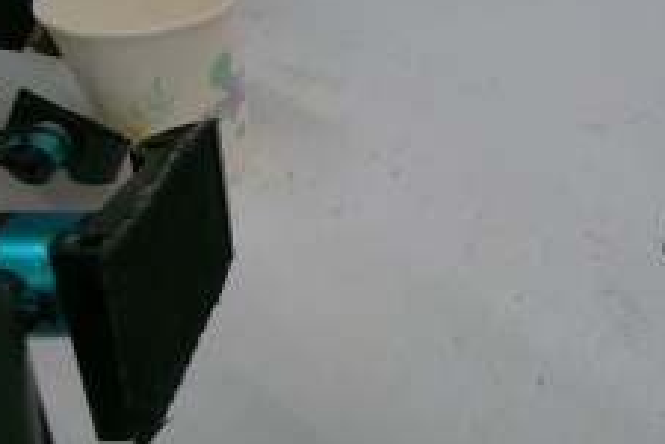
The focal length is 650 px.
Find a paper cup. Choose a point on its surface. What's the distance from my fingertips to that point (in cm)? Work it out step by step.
Where the fingertips would meet: at (448, 232), depth ≈ 11.2 cm
Paper cup: at (155, 48), depth ≈ 21.1 cm
Forward = object depth − fingertip depth = 21.1 − 11.2 = 9.9 cm
Right of the fingertips ≈ -8.9 cm
Down from the fingertips ≈ -5.5 cm
Total distance = √(forward² + right² + down²) = √(9.9² + (-8.9)² + (-5.5)²) = 14.4 cm
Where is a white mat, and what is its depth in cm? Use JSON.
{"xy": [483, 137], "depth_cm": 29.4}
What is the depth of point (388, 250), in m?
0.244
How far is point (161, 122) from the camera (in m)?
0.233
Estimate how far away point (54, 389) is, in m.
0.201
